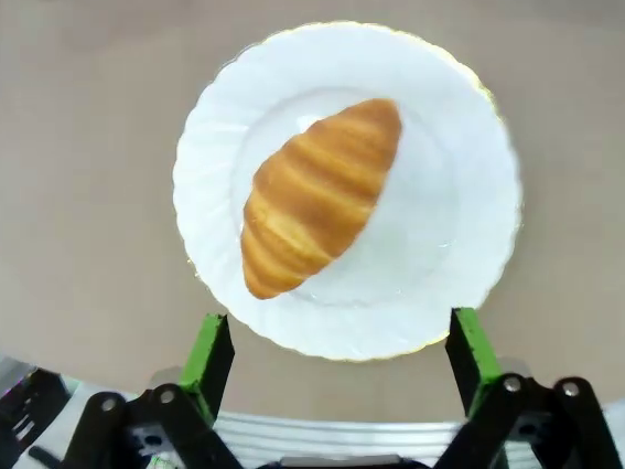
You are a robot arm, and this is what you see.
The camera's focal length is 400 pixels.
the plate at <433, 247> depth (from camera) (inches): 9.7
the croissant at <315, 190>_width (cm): 6.5
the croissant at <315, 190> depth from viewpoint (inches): 8.2
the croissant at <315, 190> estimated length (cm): 12.4
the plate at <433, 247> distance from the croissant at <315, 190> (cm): 9.0
